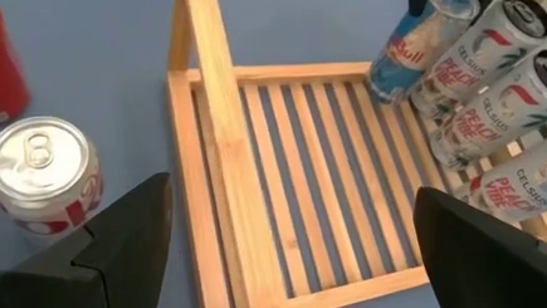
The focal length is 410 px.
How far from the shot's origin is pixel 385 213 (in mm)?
427

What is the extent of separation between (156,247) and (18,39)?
407 millimetres

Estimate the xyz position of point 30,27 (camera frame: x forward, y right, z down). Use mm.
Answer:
(402, -247, -129)

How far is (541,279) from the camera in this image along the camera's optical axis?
6.8 centimetres

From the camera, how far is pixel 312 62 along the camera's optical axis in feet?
1.60

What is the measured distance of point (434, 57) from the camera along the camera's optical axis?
0.38 meters

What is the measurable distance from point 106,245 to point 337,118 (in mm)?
413

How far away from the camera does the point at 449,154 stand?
451 mm

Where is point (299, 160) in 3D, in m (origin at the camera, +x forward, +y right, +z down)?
(0.425, 0.027, 0.006)

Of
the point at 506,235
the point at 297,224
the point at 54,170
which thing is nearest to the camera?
the point at 506,235

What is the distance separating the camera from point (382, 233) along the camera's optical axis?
418 mm

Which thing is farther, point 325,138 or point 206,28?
point 325,138

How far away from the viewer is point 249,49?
0.47 m

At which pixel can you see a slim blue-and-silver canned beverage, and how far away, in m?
(411, 44), 0.374 m

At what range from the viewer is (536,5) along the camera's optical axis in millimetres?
386

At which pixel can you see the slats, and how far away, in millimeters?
[362, 122], 470 millimeters

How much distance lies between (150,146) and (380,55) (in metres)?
0.25

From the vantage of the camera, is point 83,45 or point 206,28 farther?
point 83,45

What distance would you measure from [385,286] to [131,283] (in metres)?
0.34
